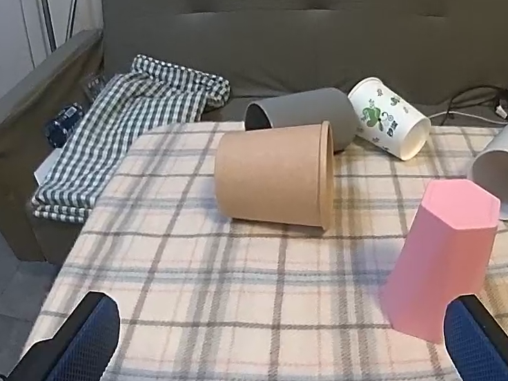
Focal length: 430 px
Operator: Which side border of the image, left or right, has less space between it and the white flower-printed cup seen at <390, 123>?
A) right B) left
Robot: A) right
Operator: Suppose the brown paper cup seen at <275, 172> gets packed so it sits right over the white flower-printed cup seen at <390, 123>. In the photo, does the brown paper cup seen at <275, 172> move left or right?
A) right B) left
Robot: A) right
